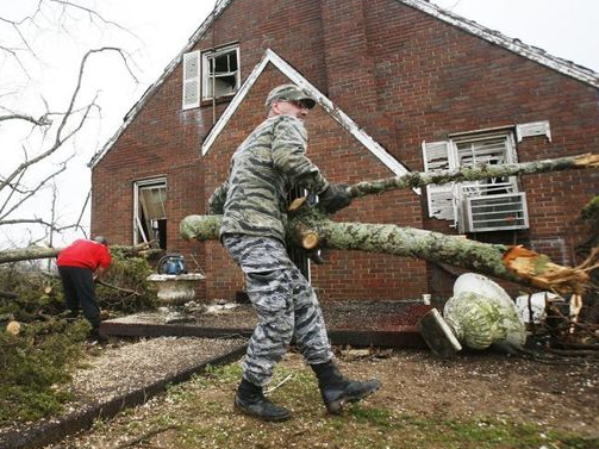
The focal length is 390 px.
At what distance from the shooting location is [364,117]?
311 inches

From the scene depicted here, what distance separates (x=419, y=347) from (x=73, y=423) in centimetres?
307

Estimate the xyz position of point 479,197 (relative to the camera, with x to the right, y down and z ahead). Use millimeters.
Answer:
(3211, -498, 7209)

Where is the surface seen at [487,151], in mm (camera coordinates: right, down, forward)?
(3631, -1416, 7782)

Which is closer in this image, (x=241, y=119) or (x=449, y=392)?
(x=449, y=392)

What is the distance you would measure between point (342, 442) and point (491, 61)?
7.93 metres

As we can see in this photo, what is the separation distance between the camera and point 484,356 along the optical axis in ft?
12.0

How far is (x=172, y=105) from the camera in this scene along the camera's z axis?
10359mm

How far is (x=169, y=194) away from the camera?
9642mm

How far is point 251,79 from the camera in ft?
26.3

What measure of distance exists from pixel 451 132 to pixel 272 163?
245 inches

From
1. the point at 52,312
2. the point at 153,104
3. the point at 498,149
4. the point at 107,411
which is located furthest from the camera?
the point at 153,104

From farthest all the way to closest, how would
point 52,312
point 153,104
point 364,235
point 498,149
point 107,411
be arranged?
point 153,104, point 498,149, point 52,312, point 364,235, point 107,411

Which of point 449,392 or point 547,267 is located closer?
point 547,267

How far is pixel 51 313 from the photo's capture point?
613cm

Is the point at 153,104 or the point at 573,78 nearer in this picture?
the point at 573,78

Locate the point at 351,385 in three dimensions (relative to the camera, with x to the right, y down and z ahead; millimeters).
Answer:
(325, 1016, 2510)

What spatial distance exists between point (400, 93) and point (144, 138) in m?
6.69

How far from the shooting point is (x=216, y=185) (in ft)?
26.2

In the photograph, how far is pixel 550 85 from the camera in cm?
735

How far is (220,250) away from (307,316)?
5343mm

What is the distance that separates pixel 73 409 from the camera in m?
2.48

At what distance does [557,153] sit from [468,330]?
5.16 meters
